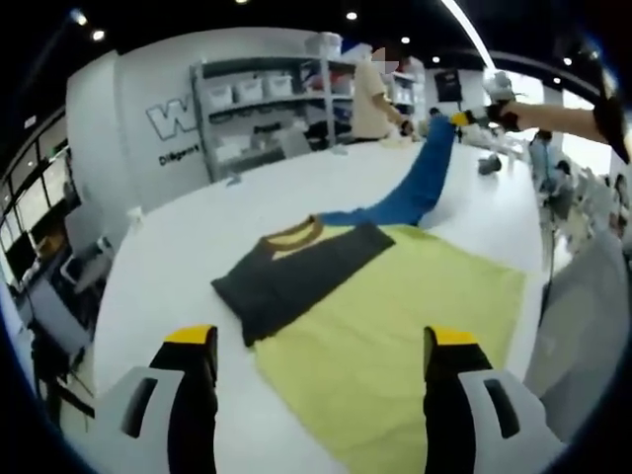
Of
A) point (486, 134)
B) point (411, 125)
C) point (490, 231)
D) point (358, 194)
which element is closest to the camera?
point (490, 231)

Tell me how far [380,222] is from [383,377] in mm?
314

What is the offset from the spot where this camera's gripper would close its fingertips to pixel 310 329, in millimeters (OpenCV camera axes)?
(-10, 60, 114)

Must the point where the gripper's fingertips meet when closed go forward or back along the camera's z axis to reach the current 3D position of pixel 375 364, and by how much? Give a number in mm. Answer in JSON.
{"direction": "forward", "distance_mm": 65}

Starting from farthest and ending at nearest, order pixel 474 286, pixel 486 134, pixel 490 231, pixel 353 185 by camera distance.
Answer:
pixel 486 134
pixel 353 185
pixel 490 231
pixel 474 286

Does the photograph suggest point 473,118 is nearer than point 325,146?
Yes

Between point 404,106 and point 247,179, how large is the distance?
3.93 m

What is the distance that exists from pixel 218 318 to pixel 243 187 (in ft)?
2.04

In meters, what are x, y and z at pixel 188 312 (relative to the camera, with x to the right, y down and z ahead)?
(-0.209, 0.118, 0.269)

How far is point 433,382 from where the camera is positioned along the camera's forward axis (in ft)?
0.22

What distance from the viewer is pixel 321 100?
2.67m

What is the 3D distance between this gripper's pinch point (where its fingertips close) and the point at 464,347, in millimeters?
88

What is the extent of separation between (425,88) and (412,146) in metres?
4.13

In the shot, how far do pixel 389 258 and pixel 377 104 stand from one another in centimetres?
145.7

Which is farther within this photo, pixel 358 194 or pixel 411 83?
pixel 411 83

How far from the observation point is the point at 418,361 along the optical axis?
18.2cm

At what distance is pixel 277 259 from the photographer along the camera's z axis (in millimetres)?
359

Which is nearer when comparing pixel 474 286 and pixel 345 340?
pixel 345 340

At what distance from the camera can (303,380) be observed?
0.18 meters

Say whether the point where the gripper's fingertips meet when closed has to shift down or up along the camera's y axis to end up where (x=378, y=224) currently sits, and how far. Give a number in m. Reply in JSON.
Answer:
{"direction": "up", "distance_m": 0.077}

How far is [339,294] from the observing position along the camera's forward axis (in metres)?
0.28

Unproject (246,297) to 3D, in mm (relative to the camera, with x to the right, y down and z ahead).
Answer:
(-105, 85, 278)

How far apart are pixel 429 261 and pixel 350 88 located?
2994 millimetres

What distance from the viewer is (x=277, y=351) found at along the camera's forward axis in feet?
0.70

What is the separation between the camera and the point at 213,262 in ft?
1.23

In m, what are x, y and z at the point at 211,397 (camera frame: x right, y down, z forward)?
(-0.048, 0.071, 0.064)

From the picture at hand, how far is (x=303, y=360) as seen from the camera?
0.663 ft
